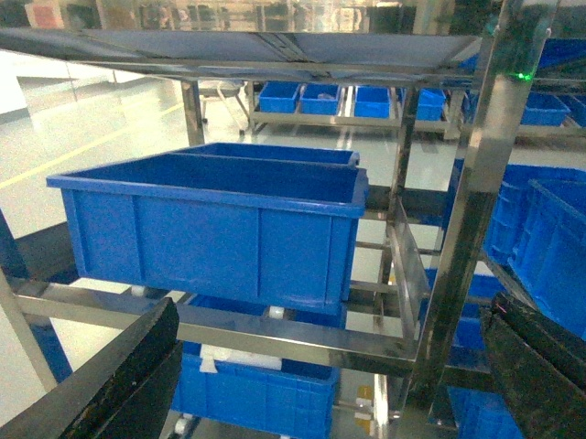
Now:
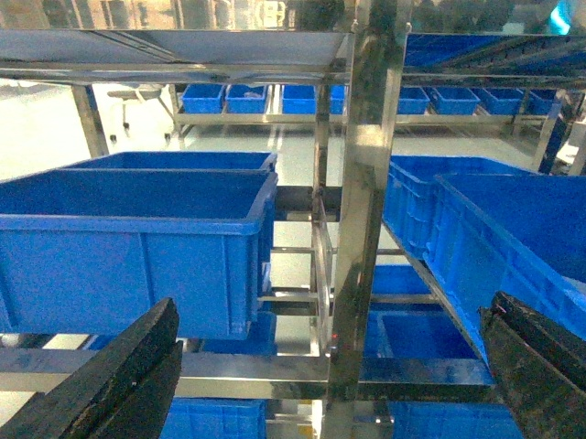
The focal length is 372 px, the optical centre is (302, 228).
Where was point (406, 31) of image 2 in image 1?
[544, 36]
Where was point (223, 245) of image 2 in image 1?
[330, 225]
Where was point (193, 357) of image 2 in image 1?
[291, 324]
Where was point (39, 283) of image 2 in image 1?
[168, 245]
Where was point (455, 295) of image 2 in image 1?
[544, 301]
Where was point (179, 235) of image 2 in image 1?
[291, 213]
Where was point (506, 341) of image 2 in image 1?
on the gripper
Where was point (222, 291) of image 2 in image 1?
[323, 267]
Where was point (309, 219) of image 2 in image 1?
[383, 219]
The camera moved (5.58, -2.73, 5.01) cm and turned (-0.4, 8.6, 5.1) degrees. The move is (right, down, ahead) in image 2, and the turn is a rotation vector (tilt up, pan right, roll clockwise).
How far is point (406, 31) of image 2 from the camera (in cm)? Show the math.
Same point in image 1: (544, 36)
Lens distortion: small
Corrected for the turn = (544, 36) rotated by (0.4, -8.6, -5.1) degrees = (456, 31)
Disparity in x = 456 - 406 = 50 px
Pixels from centre = 456 - 302 = 154 px
Depth = (focal length × move right - pixels from centre × move ahead) / disparity = (372 × 5.58 - 154 × 5.01) / 50 = (2075.76 - 771.54) / 50 = 1304.22 / 50 = 26.1 cm
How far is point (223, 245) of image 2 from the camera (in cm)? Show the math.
Same point in image 1: (330, 225)
Lens distortion: small
Corrected for the turn = (330, 225) rotated by (0.4, -8.6, -5.1) degrees = (274, 222)
Disparity in x = 274 - 223 = 51 px
Pixels from centre = 274 - 302 = -28 px
Depth = (focal length × move right - pixels from centre × move ahead) / disparity = (372 × 5.58 - (-28) × 5.01) / 51 = (2075.76 - (-140.28)) / 51 = 2216.04 / 51 = 43.5 cm
